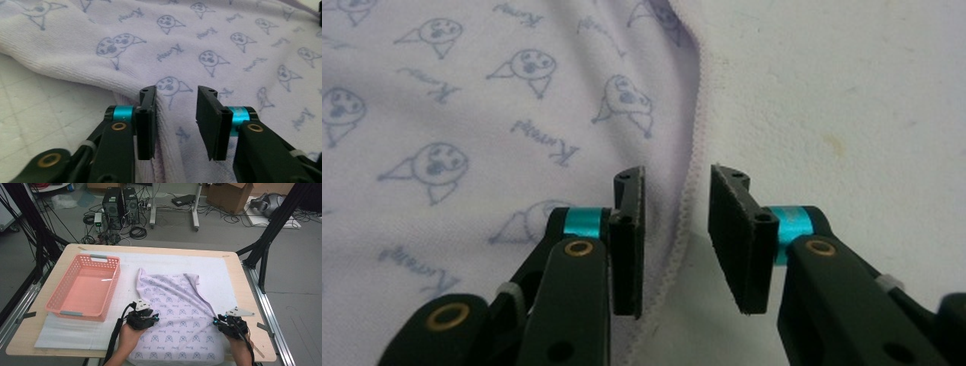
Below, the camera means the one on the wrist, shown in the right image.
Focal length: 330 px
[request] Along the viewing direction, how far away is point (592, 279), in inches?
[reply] The camera is 2.4 in from point (592, 279).
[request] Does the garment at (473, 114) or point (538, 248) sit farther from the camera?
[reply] The garment at (473, 114) lies farther out.
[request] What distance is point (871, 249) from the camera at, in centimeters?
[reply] It's 11.3 cm away.
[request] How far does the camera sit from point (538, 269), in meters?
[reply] About 0.067 m from the camera.
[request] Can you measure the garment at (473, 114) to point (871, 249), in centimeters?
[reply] Around 14.8 cm.
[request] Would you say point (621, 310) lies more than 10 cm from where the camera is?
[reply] No
